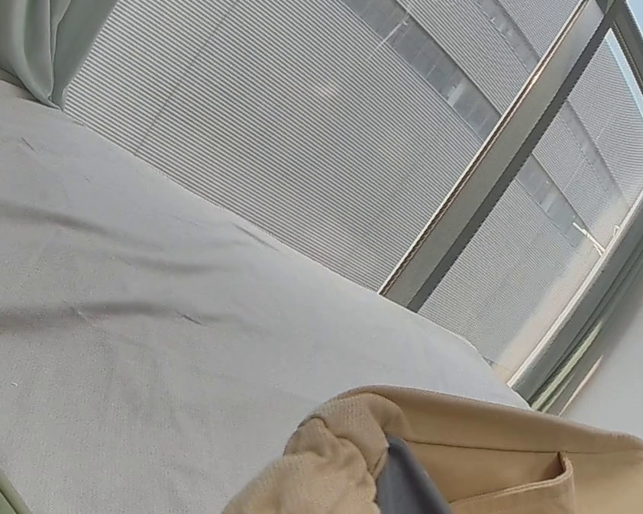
<question>How far is the spot at (131, 368) located from the spot at (311, 375) in cm? Digits only.</question>
<answer>27.0</answer>
<question>Is the spot at (362, 50) nearer to the camera than the spot at (85, 16), or the other way round?</question>
<answer>spot at (85, 16)</answer>
<question>So which is further, the spot at (88, 422) or the spot at (311, 375)?</question>
<answer>spot at (311, 375)</answer>
<question>How far from the camera would you say the spot at (489, 29) is in cm? Digits only.</question>
<answer>123.6</answer>
<question>Is the spot at (239, 150) nearer to the camera than the spot at (131, 368), or the other way round?</question>
<answer>spot at (131, 368)</answer>
<question>I'd like to know the distance between the spot at (239, 150) and the spot at (362, 50). (Unit: cm) Digits only.</question>
<answer>49.5</answer>
<question>Measure how far the spot at (85, 16) and the spot at (88, 422) are from each other. (Unit: cm) Digits only.</question>
<answer>89.7</answer>
